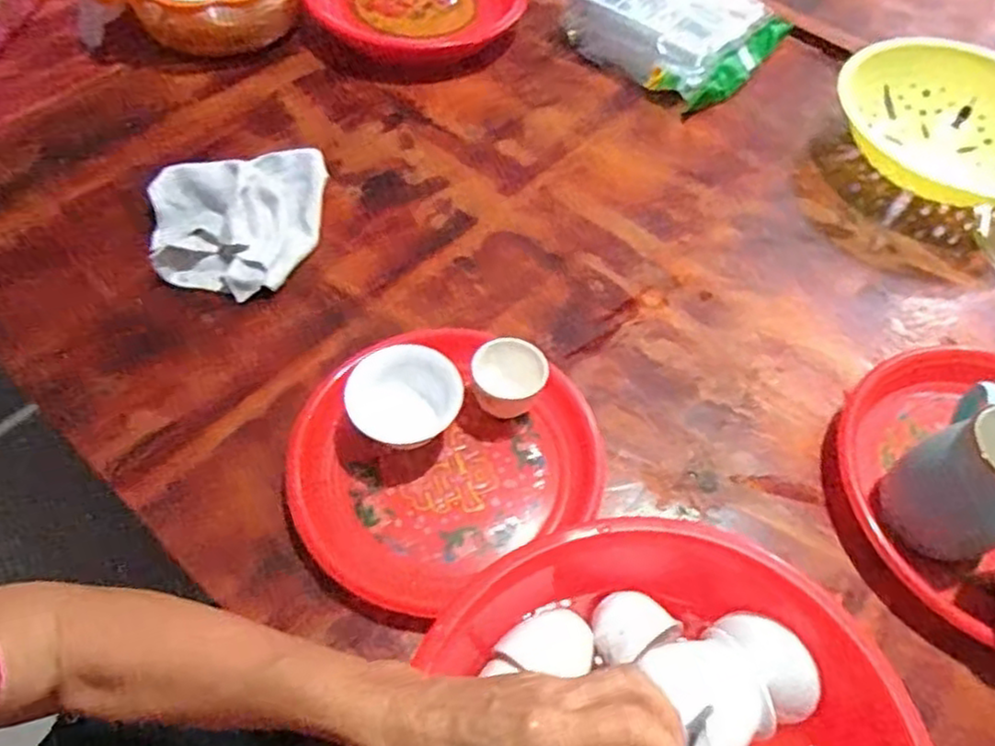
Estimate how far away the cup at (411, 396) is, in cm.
54.9
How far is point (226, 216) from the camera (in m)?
0.647
